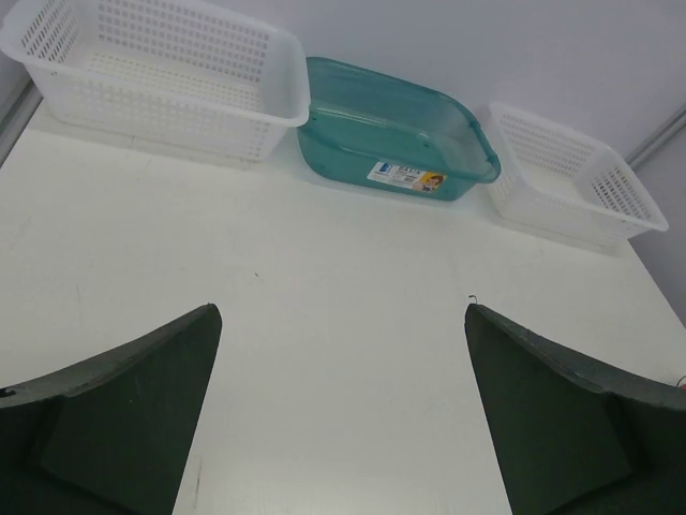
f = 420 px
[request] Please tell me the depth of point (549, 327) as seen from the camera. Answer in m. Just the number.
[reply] 0.637
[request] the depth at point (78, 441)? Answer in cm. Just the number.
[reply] 7.2
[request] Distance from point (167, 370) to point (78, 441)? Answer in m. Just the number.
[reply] 0.035
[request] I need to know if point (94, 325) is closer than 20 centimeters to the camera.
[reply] no
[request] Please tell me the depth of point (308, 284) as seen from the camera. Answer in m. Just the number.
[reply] 0.521
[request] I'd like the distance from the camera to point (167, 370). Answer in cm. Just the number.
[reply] 10.7
